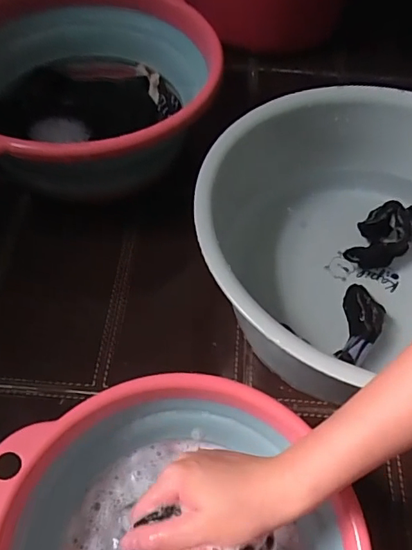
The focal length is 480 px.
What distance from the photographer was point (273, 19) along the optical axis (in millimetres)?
1066

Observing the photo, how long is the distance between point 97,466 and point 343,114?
468 millimetres

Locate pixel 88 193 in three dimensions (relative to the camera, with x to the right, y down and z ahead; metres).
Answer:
(-0.149, -0.102, 0.626)

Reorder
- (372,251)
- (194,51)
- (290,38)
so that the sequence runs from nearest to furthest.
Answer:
(372,251) < (194,51) < (290,38)

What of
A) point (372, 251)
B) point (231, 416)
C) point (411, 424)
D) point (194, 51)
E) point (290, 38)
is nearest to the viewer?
point (411, 424)

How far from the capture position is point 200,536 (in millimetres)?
291

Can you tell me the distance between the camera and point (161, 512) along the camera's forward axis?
30.5 centimetres

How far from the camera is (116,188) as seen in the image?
24.54 inches

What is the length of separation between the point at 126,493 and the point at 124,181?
368 millimetres

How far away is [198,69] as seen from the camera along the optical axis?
72.3 cm

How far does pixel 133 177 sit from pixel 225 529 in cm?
43.8

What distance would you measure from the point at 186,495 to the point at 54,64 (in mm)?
671

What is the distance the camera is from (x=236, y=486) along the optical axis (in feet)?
0.990

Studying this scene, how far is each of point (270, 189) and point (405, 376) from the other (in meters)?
0.334

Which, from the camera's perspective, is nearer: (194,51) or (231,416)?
(231,416)

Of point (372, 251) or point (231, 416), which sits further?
point (372, 251)

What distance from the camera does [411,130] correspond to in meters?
0.582

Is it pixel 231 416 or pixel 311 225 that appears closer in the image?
pixel 231 416

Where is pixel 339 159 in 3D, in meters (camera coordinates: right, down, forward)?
(0.167, -0.144, 0.615)

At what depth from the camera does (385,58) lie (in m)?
0.910

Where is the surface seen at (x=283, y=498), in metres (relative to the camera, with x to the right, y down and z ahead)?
(0.049, 0.140, 0.294)

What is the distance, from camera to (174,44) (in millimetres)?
721

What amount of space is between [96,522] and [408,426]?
0.903 ft
